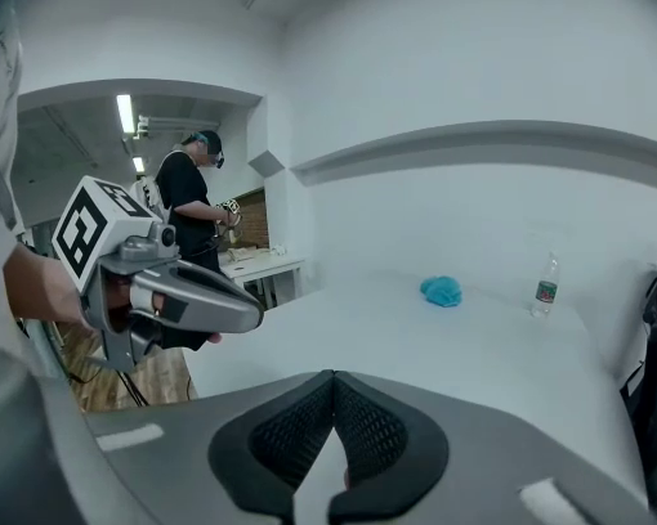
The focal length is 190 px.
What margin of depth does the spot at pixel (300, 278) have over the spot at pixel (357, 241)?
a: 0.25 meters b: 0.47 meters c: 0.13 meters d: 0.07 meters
a
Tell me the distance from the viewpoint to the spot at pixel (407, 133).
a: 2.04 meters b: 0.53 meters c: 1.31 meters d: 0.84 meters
d
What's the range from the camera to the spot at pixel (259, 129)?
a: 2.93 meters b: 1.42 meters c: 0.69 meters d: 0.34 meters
b
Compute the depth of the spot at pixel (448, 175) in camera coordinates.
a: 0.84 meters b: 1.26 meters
a
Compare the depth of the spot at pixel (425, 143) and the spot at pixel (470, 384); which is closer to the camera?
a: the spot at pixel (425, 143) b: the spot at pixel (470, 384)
b
